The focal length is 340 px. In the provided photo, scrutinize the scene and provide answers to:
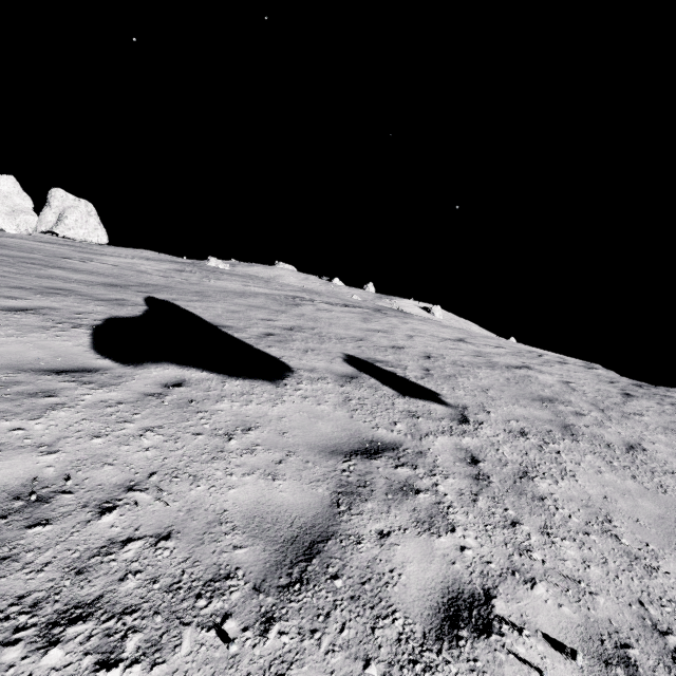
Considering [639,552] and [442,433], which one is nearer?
[639,552]

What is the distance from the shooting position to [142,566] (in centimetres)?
213

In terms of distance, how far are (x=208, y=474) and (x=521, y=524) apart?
3051mm

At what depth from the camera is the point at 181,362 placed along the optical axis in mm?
5484

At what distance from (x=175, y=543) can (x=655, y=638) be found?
3451 mm

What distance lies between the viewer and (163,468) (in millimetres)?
3027

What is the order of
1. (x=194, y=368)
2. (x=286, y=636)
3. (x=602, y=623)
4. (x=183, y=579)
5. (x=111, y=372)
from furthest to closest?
(x=194, y=368), (x=111, y=372), (x=602, y=623), (x=183, y=579), (x=286, y=636)

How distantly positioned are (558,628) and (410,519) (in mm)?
1190

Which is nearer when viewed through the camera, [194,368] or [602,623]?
[602,623]

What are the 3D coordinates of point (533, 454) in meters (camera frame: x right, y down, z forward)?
(2.86, 1.70, 4.93)

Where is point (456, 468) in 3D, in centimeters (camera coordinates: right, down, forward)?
(145, 159, 411)

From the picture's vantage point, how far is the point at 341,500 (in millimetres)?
3125

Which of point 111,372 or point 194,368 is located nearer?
point 111,372

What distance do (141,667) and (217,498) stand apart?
47.4 inches

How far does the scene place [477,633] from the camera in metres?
2.17

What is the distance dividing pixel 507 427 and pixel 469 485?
242 centimetres

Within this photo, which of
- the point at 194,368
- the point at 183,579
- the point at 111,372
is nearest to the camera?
the point at 183,579

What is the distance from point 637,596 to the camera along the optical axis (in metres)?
2.74

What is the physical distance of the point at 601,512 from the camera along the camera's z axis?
3.81m

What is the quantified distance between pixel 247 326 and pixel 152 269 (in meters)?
10.4

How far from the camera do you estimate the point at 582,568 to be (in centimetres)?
292

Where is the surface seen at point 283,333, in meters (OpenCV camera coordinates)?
(-1.50, -0.13, 9.30)

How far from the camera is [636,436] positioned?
6.63 m
